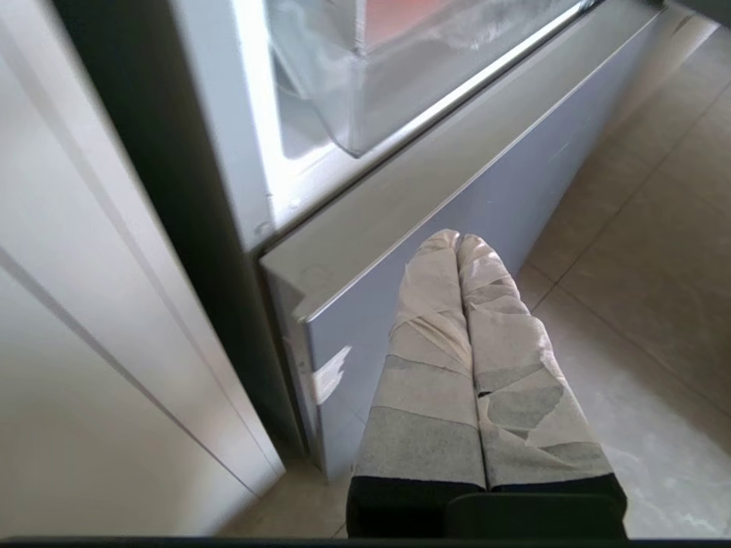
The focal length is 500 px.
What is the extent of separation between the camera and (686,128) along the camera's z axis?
165.9 centimetres

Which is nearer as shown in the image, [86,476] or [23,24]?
[23,24]

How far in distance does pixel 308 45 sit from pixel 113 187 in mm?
128

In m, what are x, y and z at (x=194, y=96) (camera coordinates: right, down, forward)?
(-0.082, -0.086, 0.251)

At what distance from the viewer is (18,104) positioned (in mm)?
189

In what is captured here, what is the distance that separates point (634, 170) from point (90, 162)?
166.6 centimetres

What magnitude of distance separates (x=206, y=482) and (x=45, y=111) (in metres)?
0.469

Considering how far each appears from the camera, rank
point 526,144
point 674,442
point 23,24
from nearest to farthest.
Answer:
point 23,24 → point 526,144 → point 674,442

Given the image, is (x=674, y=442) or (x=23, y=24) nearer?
(x=23, y=24)

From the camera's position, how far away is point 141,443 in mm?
403

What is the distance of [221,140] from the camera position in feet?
0.910

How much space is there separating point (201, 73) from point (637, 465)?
1.157 meters

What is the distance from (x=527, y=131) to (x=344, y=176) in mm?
197

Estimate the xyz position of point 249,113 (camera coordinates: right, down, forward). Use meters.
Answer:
(-0.062, -0.087, 0.280)

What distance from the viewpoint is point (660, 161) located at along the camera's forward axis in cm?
156.4

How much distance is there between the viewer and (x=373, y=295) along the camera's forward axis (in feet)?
1.351

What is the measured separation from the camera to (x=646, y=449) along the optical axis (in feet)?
3.449

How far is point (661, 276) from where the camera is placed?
131.5cm

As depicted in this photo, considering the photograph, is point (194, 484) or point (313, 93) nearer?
point (313, 93)

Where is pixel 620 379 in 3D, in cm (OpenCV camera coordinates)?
(60.9, 25.2, 114.0)

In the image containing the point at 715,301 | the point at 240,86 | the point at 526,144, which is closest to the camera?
the point at 240,86

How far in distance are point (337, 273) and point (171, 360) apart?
13.8 cm

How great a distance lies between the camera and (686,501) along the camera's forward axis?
0.998 metres
